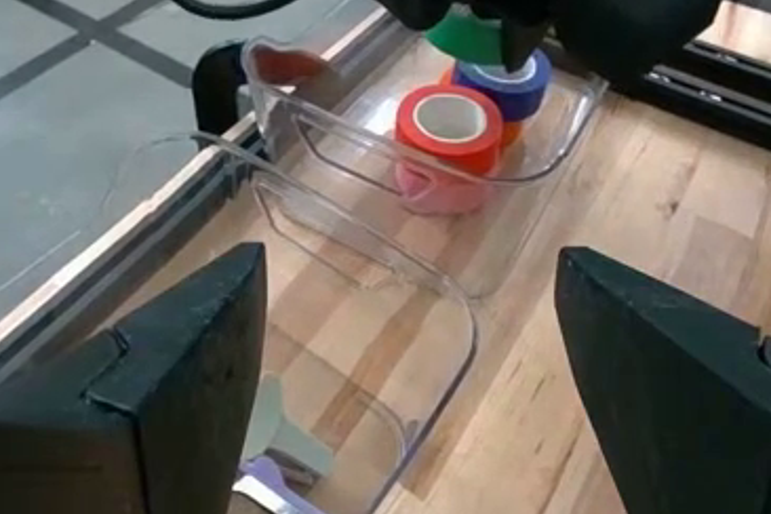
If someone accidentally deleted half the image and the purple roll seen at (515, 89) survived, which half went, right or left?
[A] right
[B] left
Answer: [B]
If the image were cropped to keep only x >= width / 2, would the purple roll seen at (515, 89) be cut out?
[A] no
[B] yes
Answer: [A]
